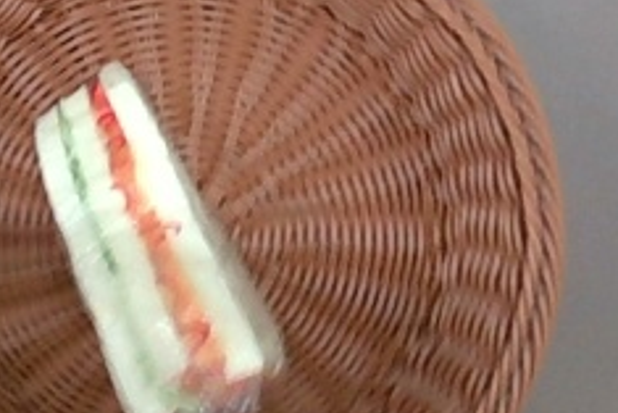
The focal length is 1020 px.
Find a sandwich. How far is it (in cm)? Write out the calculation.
Location: (148, 259)
Opposite edges: (81, 291), (211, 223)
Apparent size = sqrt((211 - 81)**2 + (291 - 223)**2) = 147 px
Actual size ~ 5.3 cm
Depth = focal length * actual size / apparent size = 1020 * 5.3 / 147 = 36.8 cm
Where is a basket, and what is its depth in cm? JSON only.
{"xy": [377, 217], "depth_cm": 43.8}
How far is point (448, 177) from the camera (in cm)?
43.4
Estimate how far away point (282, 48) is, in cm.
43.3
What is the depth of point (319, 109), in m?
0.434
